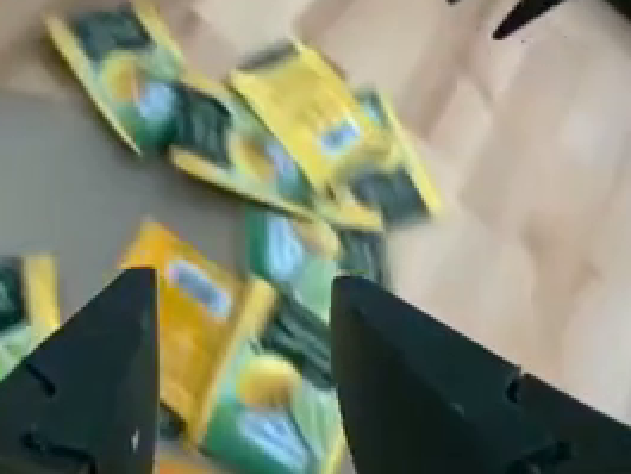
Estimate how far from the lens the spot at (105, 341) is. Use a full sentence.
The range from the camera to the spot at (105, 341) is 8 centimetres.
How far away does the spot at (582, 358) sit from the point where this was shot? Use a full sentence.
The distance from the camera to the spot at (582, 358) is 44 centimetres.
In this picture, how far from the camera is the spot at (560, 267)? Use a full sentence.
The spot at (560, 267) lies at roughly 46 centimetres from the camera.
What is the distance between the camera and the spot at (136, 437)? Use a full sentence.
From the viewpoint of this photo, the spot at (136, 437) is 8 centimetres away.
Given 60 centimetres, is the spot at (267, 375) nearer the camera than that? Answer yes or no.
Yes.
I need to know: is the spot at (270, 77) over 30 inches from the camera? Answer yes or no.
No.
